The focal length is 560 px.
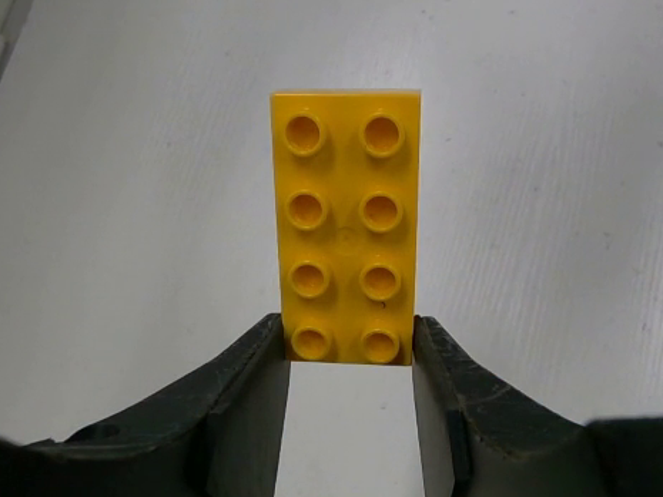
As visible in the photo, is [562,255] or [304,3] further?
[304,3]

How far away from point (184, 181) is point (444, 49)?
0.645 ft

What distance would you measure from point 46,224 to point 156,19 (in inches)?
6.56

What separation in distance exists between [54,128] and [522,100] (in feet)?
1.069

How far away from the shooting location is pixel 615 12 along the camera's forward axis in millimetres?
361

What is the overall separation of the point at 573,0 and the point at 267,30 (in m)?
0.211

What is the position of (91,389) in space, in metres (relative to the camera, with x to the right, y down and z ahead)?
(-0.153, 0.091, 0.365)

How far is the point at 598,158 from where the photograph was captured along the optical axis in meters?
0.342

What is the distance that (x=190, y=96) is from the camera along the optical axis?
0.399 meters

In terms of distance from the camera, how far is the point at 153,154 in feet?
1.293

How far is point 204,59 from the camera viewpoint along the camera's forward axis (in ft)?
1.326

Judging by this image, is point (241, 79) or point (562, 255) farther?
point (241, 79)

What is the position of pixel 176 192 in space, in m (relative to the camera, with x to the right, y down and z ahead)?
(-0.104, -0.037, 0.385)

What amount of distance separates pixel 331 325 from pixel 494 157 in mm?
255

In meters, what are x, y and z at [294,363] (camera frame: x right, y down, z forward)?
(-0.023, 0.072, 0.346)

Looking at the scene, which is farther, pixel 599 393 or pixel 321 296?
pixel 599 393

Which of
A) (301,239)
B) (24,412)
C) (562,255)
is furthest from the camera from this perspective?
(24,412)

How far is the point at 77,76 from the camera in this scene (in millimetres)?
419

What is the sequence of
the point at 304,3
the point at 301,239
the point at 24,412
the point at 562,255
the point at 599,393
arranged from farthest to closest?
the point at 304,3
the point at 24,412
the point at 562,255
the point at 599,393
the point at 301,239

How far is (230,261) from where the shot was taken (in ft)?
1.207

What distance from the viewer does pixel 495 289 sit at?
33.6 cm

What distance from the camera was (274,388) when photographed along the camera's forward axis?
0.125m

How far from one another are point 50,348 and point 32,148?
0.472 ft
